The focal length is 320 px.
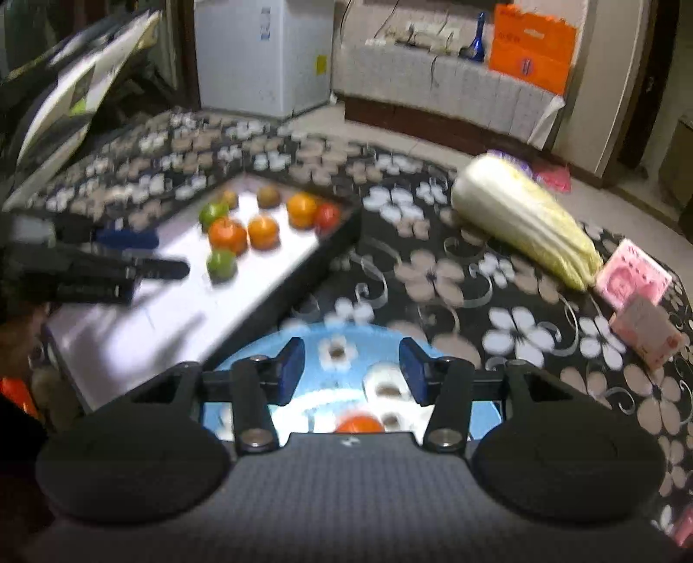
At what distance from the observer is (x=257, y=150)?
50.3cm

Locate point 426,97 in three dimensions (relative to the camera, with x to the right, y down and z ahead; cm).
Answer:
(39.9, -90.3, 152.4)

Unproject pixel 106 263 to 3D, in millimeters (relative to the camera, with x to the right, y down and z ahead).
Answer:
(-141, -2, 146)

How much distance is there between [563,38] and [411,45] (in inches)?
38.31

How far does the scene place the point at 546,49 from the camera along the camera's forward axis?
40.84 inches

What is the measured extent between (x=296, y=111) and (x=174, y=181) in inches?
66.45

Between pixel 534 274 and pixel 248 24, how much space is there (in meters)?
1.984

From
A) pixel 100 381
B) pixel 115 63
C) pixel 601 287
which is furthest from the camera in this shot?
pixel 115 63

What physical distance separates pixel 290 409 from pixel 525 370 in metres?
0.169

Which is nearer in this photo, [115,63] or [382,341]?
[382,341]

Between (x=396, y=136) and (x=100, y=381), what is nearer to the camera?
(x=100, y=381)

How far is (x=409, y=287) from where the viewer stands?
0.302 meters

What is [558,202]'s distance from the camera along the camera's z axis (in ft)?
4.608

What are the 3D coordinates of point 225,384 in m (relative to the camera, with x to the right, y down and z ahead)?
(-0.037, 0.034, 0.084)

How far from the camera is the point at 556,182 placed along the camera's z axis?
1464 millimetres

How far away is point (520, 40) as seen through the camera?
42.89 inches

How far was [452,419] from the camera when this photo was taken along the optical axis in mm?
64

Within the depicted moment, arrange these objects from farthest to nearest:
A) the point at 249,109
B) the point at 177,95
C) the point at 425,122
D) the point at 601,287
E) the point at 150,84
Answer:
1. the point at 249,109
2. the point at 425,122
3. the point at 177,95
4. the point at 150,84
5. the point at 601,287

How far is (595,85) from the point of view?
1247mm

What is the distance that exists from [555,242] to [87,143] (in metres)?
1.368

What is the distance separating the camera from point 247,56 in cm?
158.7

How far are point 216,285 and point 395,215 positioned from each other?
22.0cm
